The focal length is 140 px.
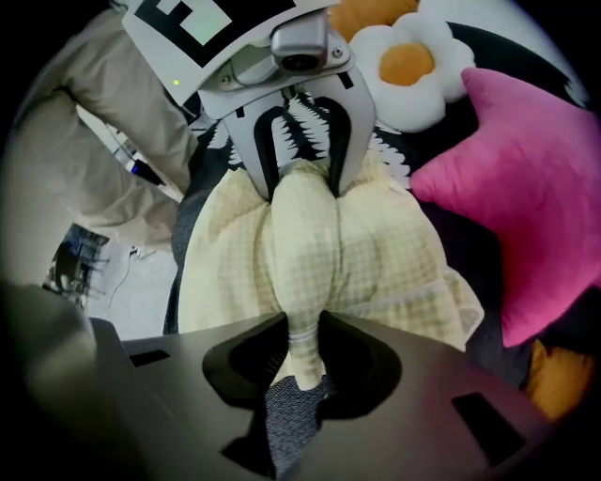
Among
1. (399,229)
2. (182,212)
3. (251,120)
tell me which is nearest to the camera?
(251,120)

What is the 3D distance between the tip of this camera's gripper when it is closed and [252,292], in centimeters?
3.5

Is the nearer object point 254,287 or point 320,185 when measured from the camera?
point 254,287

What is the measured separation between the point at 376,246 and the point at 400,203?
0.211 feet

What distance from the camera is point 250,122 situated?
88 millimetres

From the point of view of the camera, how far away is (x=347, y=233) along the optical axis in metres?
0.125

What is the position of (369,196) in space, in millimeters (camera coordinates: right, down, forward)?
(75, -49, 145)

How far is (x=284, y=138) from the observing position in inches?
8.79

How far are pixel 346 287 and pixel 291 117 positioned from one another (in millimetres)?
356

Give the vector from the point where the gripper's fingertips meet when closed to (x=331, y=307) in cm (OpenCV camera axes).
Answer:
(3.2, 0.2, 0.3)

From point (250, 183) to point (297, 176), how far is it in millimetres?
51

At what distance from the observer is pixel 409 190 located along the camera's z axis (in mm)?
150

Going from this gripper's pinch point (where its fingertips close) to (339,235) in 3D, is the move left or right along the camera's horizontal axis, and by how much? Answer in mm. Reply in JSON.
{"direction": "right", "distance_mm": 40}

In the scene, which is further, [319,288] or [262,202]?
[262,202]

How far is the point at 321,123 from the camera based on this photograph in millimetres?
234

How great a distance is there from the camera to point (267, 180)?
5.32 inches

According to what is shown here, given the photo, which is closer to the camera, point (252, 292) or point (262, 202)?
point (252, 292)

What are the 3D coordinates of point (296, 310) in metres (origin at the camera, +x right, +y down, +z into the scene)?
(-0.004, 0.053, 0.101)

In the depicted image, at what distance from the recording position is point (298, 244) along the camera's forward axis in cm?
11.1

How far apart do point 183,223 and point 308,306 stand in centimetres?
23.5

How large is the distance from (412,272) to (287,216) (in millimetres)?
122

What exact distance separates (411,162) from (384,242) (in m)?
0.156

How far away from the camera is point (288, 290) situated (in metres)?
0.104

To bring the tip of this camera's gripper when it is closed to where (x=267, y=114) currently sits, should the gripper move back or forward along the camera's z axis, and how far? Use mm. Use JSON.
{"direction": "back", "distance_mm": 21}

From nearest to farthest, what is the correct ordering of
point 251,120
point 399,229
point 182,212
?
point 251,120
point 399,229
point 182,212

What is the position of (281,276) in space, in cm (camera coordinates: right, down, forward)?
(-1.6, 2.8, 10.8)

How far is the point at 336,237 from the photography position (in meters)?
0.120
